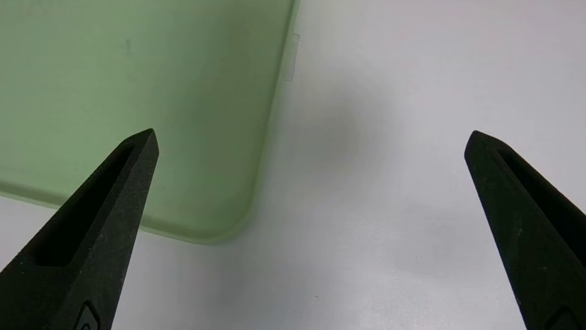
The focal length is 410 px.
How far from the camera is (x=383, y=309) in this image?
244 mm

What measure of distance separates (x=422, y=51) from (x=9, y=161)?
0.28 meters

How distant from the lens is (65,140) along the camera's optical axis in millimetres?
264

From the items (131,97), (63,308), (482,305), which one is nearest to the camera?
(63,308)

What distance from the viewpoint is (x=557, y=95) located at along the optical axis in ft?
0.80

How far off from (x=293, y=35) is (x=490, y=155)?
0.582ft

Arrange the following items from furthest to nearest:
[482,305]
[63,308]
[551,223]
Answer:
1. [482,305]
2. [551,223]
3. [63,308]

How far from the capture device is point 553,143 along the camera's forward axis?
0.794ft

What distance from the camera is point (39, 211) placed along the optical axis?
10.40 inches

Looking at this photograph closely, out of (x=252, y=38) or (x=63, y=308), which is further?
(x=252, y=38)

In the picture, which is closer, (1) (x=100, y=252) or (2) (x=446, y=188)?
(1) (x=100, y=252)

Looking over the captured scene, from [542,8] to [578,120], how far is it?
0.07 meters

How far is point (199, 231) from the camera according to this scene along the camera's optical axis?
0.833 feet

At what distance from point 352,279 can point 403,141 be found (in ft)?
0.29

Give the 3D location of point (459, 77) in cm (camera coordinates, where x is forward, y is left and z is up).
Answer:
(24.8, -10.0, 5.3)

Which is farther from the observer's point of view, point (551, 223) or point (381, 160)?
point (381, 160)

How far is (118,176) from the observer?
9.4cm

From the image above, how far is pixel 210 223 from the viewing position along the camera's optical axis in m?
0.25

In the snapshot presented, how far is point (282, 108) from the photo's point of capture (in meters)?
0.26

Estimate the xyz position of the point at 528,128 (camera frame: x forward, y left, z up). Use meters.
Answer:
(0.244, -0.138, 0.021)

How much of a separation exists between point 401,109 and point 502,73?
63mm

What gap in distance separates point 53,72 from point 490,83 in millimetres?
283

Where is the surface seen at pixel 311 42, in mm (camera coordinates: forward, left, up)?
(256, -11, 77)
